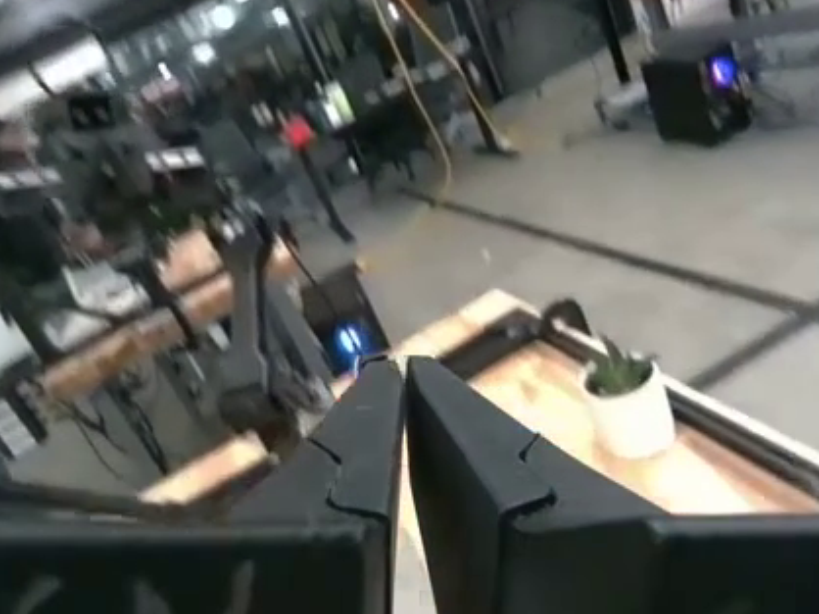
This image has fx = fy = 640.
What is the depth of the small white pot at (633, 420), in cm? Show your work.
Actual span: about 7.2 cm
Edge pixels: (593, 428), (668, 406)
Apparent span = sqrt((668 - 593)^2 + (428 - 406)^2) = 78 px
Distance = focal length * actual span / apparent span = 640 * 7.2 / 78 = 59.1 cm
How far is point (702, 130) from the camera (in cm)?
336.6
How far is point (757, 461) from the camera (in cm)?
54.6
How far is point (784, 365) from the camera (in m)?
1.810
